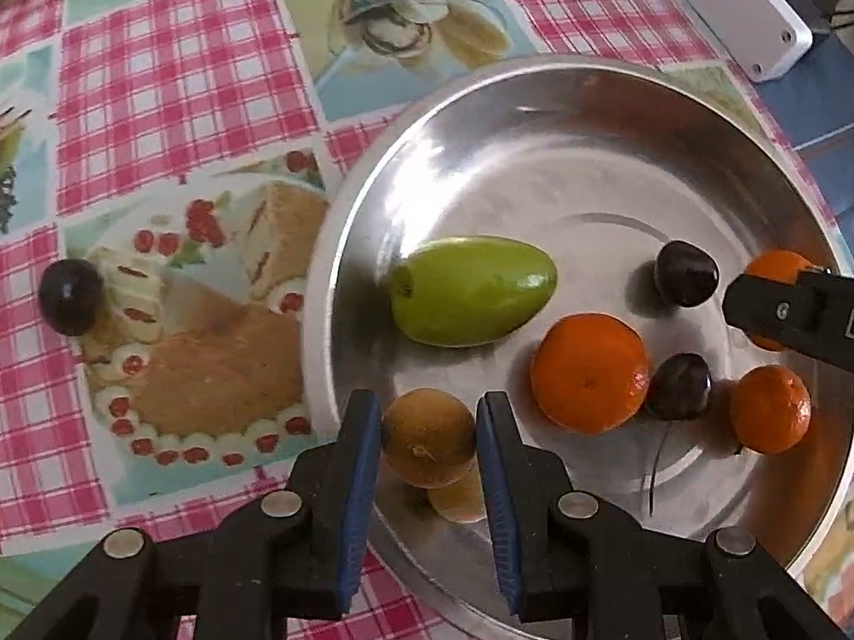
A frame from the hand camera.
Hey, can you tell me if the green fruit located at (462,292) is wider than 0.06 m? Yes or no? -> No.
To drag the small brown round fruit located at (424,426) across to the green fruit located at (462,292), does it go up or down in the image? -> Up.
